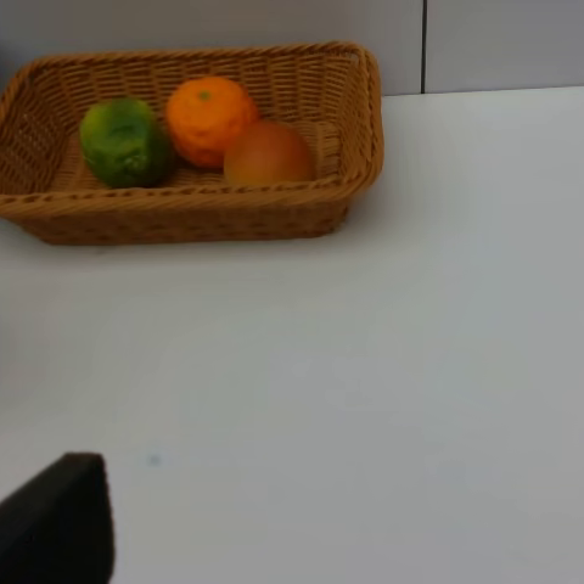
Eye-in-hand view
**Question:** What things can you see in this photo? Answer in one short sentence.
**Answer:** There is a woven basket holding three fruits on a white table, with a dark gripper part at the lower left.

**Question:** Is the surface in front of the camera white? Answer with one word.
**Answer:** Yes

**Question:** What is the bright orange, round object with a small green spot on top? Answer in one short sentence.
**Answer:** It looks like an orange or a mandarin.

**Question:** How far must the end effector move forward until its tips are level with the tan basket at <177, 211>?
**Answer:** ~0.375 m

**Question:** how much do we shift the wrist sideways to center the fingers on the tan basket at <177, 211>
**Answer:** Left by 0.114 m

